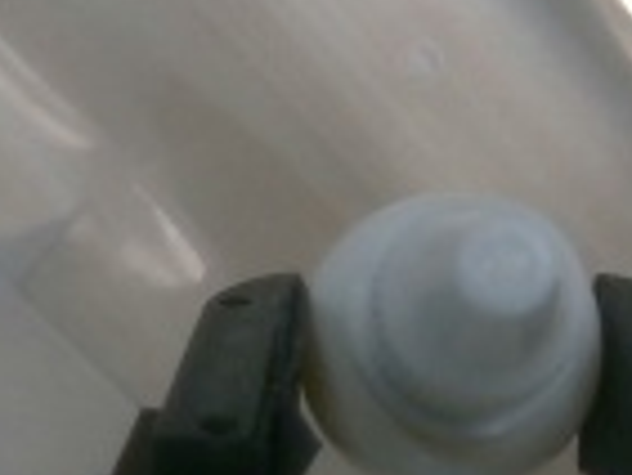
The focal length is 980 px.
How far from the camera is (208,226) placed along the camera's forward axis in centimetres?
15.1

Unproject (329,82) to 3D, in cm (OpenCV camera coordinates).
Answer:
(0.2, -2.3, 14.6)

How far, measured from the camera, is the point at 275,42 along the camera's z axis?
145mm

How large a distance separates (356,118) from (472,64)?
19 mm

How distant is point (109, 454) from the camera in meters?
0.159

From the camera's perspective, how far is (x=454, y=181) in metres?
0.148

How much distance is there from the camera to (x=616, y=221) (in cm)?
14.8

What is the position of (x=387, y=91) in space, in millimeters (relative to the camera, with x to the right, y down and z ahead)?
(11, -21, 145)

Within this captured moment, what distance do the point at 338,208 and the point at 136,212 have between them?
31 mm

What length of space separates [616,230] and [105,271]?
7.9 centimetres

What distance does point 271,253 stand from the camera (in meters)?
0.151

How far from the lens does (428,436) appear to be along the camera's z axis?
0.093m

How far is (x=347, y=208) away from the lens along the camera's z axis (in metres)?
0.149

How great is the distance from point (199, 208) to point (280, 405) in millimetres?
72

